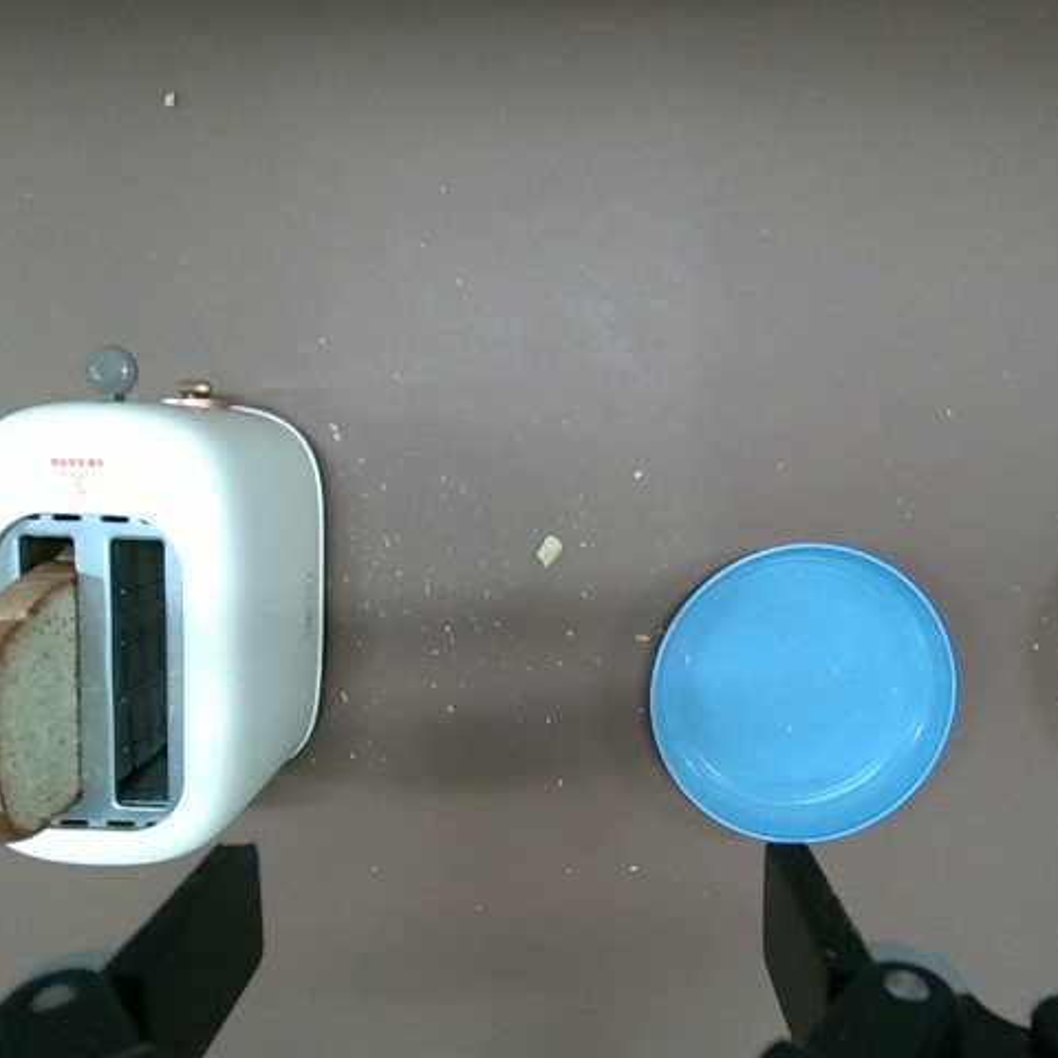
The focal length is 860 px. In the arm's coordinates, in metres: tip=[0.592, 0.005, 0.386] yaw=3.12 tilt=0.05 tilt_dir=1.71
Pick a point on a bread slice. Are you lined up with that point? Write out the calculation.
Bread slice: pixel (5, 688)
Where the gripper would land: (548, 551)
Offset right in the picture ~ -0.213 m
Offset up in the picture ~ -0.017 m
Picture right, in the arm's axes = (cos(yaw), sin(yaw)) = (cos(3.12), sin(3.12)) = (-1.000, 0.022)
Picture up, in the arm's axes = (-sin(yaw), cos(yaw)) = (-0.022, -1.000)
Move = offset right * picture right + offset up * picture up = -0.213 * (-1.000, 0.022) + (-0.017) * (-0.022, -1.000) = (0.213, 0.012) m
New position = tip + move = (0.592, 0.005) + (0.213, 0.012) = (0.805, 0.017) m
Distance to move = sqrt(0.213**2 + 0.012**2) = 0.213 m
Lined up (within 0.02 m)? 0.213 >= 0.02, so no
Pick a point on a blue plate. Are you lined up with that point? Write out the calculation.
Blue plate: pixel (805, 666)
Where the gripper would land: (548, 551)
Offset right in the picture ~ 0.168 m
Offset up in the picture ~ -0.079 m
Picture right, in the arm's axes = (cos(yaw), sin(yaw)) = (cos(3.12), sin(3.12)) = (-1.000, 0.022)
Picture up, in the arm's axes = (-sin(yaw), cos(yaw)) = (-0.022, -1.000)
Move = offset right * picture right + offset up * picture up = 0.168 * (-1.000, 0.022) + (-0.079) * (-0.022, -1.000) = (-0.166, 0.083) m
New position = tip + move = (0.592, 0.005) + (-0.166, 0.083) = (0.426, 0.088) m
Distance to move = sqrt((-0.166)**2 + 0.083**2) = 0.186 m
Lined up (within 0.02 m)? 0.186 >= 0.02, so no
